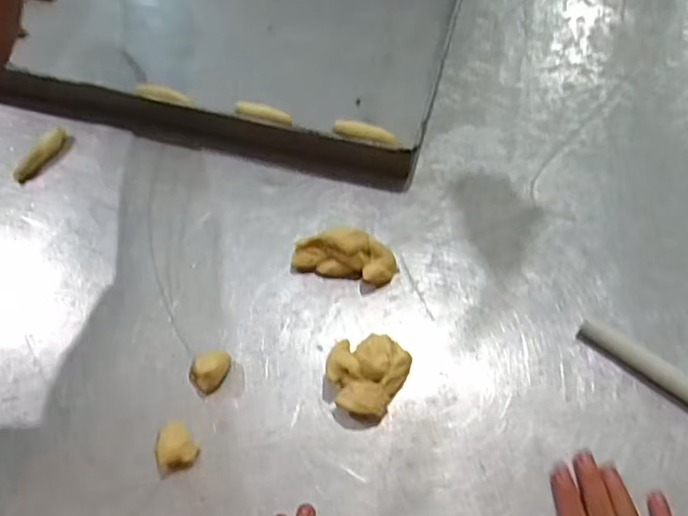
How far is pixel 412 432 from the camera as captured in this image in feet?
1.629

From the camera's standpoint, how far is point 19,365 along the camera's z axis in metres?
0.528

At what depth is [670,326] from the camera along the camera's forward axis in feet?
1.746

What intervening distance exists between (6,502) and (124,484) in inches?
3.71

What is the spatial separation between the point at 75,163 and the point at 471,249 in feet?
1.434

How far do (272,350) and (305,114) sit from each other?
0.288 meters

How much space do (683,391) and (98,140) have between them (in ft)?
2.101

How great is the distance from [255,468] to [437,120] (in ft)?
1.347

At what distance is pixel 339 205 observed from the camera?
0.605 meters

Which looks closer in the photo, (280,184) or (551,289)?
(551,289)

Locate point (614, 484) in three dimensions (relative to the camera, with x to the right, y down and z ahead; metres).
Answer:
(0.215, 0.181, 0.462)

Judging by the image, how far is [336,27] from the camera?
0.723 m

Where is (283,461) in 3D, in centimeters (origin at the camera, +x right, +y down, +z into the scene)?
(-5.0, 17.0, 48.3)

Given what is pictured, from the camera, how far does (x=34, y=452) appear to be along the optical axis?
0.490 metres

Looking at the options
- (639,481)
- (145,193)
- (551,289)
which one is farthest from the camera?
(145,193)

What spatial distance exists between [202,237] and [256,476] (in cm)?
23.8

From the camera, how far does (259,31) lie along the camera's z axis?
0.731 m

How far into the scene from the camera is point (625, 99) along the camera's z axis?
2.173 ft

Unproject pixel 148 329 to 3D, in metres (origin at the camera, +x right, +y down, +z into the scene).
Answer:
(-0.183, 0.067, 0.543)

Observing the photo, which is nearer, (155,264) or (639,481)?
(639,481)

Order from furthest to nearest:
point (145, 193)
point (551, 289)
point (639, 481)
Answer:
point (145, 193) → point (551, 289) → point (639, 481)

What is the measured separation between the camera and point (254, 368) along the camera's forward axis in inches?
20.55

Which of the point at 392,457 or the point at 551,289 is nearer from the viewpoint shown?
the point at 392,457
